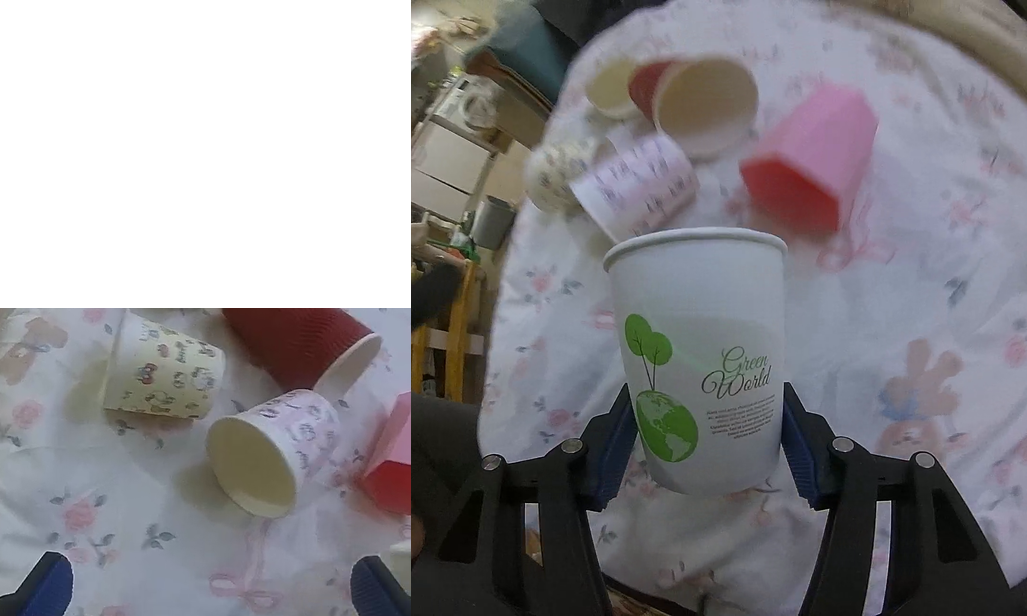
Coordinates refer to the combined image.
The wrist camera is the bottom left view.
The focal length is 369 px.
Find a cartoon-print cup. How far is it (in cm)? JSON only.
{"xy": [164, 373], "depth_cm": 21.9}
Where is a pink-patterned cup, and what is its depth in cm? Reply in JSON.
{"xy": [268, 451], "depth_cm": 20.3}
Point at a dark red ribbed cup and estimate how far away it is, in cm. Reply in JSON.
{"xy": [292, 331], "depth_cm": 25.2}
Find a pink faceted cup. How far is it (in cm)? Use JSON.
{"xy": [409, 454], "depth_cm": 23.8}
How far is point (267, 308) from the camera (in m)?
0.264
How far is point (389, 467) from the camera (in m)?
0.246
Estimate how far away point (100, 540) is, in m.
0.220
